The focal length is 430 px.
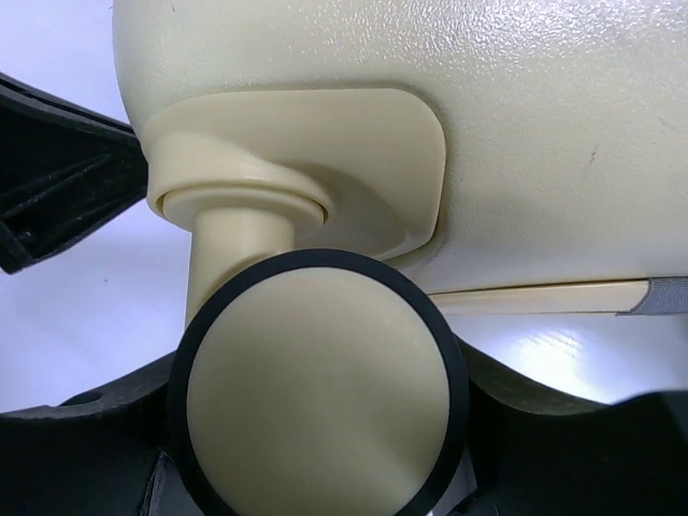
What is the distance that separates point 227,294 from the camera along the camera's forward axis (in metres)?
0.080

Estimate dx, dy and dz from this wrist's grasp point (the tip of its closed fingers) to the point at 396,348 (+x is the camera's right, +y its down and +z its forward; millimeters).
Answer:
(14, -3, -70)

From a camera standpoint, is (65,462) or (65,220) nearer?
(65,462)

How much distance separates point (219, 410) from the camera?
0.077 metres

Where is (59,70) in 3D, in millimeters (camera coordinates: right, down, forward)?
(-235, -156, 344)

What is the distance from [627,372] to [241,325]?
295mm

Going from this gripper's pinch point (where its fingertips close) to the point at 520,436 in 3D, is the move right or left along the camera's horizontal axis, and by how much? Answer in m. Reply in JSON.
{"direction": "right", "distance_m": 0.027}

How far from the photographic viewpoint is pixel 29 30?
353 mm

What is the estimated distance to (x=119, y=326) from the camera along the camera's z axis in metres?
0.303

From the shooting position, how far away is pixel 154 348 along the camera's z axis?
29.9cm

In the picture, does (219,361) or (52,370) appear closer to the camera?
(219,361)

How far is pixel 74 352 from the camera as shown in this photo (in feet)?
0.989

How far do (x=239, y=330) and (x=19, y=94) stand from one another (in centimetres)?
13.5

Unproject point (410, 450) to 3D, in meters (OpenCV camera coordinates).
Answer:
(0.011, 0.034, 0.076)

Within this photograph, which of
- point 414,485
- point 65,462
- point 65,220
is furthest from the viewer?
point 65,220

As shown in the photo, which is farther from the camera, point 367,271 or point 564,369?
point 564,369

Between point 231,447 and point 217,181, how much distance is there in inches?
1.97

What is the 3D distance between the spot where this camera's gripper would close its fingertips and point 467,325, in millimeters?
166

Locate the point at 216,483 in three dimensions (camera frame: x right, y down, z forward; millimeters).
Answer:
(-23, 40, 76)

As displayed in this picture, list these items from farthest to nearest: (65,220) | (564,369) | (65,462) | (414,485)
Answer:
1. (564,369)
2. (65,220)
3. (414,485)
4. (65,462)

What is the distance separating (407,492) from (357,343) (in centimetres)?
2.8

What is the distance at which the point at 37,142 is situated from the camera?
0.499 ft

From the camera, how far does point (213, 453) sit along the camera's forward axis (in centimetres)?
7.7

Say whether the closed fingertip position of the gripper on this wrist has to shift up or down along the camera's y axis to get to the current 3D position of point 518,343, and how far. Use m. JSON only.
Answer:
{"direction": "down", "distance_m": 0.037}

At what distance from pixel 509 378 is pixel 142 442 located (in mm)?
66

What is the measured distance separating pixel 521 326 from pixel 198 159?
0.262 metres

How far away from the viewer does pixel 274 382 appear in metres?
0.077
